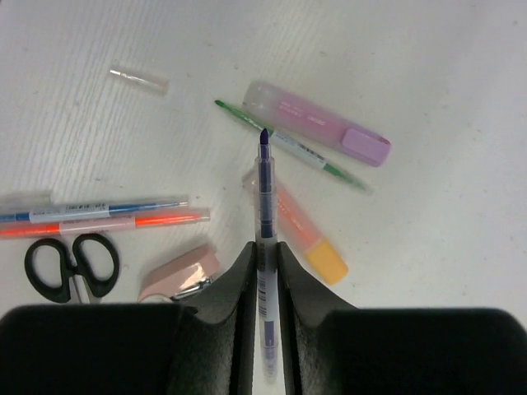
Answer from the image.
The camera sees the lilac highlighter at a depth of 9 in.
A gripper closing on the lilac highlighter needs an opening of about 1 in.
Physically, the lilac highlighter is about 5 in in length.
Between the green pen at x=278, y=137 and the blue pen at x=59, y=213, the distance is 6 in.
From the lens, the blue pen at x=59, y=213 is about 8 in away.
